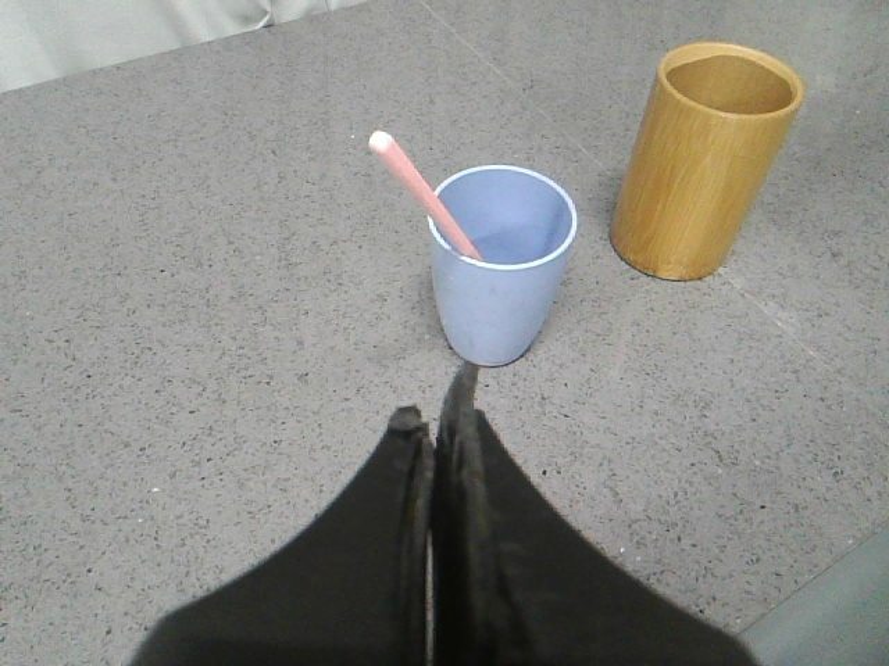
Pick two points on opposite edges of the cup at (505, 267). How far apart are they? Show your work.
Actual size ≈ 7.0 cm
Edge pixels: (433, 247), (560, 283)
Apparent size = √((560 − 433)² + (283 − 247)²) = 132 px
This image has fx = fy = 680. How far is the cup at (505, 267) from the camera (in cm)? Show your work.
Distance from the camera = focal length × actual size ÷ apparent size = 680 × 7.0 ÷ 132 = 36.1 cm
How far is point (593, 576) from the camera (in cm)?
7.0
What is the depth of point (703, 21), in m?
0.70
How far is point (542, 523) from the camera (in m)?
0.08
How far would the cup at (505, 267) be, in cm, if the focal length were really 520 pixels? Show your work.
Distance from the camera = focal length × actual size ÷ apparent size = 520 × 7.0 ÷ 132 = 27.6 cm
